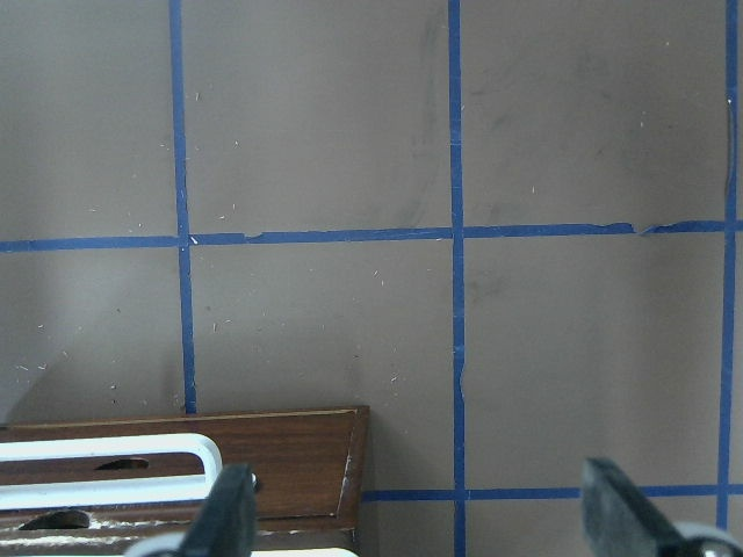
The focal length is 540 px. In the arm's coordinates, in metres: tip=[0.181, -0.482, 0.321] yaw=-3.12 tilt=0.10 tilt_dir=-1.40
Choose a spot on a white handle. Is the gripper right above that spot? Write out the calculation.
White handle: at (174, 487)
Going straight down, the gripper lands at: (396, 343)
Offset right in the picture ≈ -0.153 m
Offset up in the picture ≈ -0.079 m
Picture right, in the arm's axes = (cos(yaw), sin(yaw)) = (cos(-3.12), sin(-3.12)) = (-1.000, -0.022)
Picture up, in the arm's axes = (-sin(yaw), cos(yaw)) = (0.022, -1.000)
Move = offset right × picture right + offset up × picture up = -0.153 × (-1.000, -0.022) + (-0.079) × (0.022, -1.000) = (0.151, 0.082) m
Goal = tip + move = (0.181, -0.482) + (0.151, 0.082) = (0.332, -0.400) m
Distance to move = √(0.151² + 0.082²) = 0.172 m
Lined up (within 0.02 m)? 0.172 ≥ 0.02, so no
